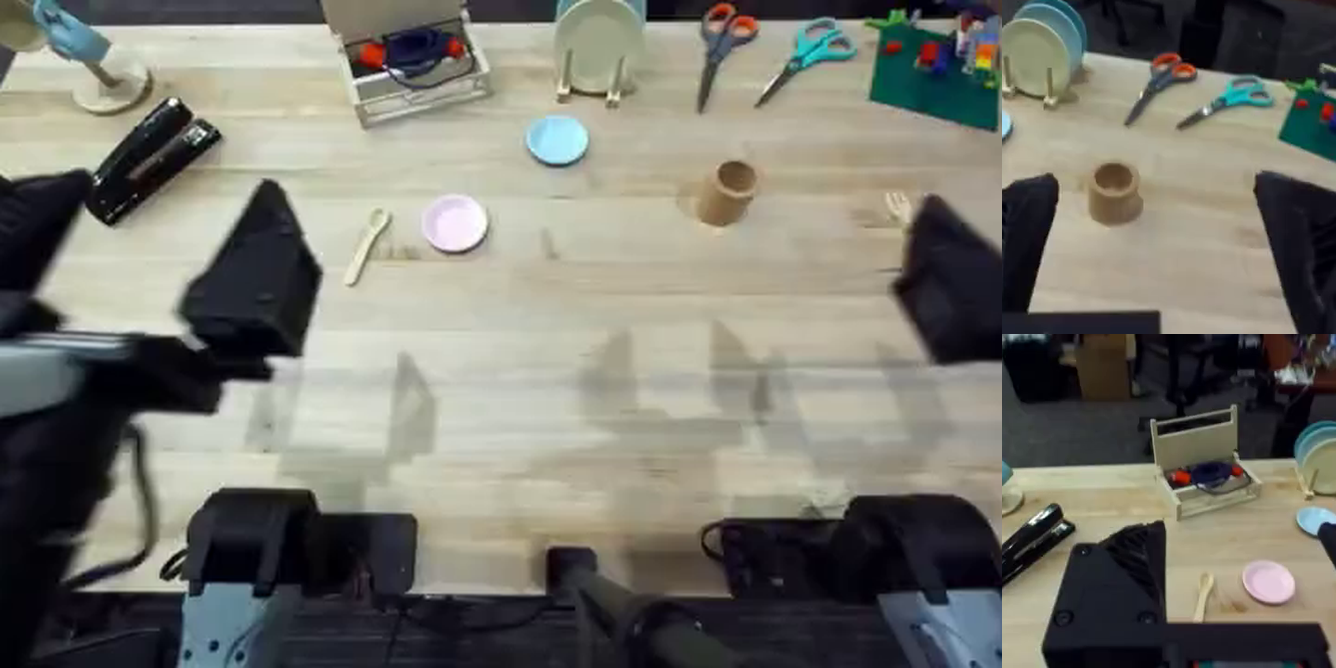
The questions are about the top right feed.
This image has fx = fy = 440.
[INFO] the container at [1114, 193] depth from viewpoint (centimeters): 49
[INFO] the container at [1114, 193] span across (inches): 2
